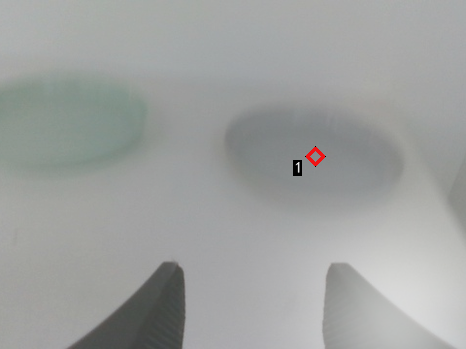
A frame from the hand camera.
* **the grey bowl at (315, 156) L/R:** Right
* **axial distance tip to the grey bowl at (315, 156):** 39.5 cm
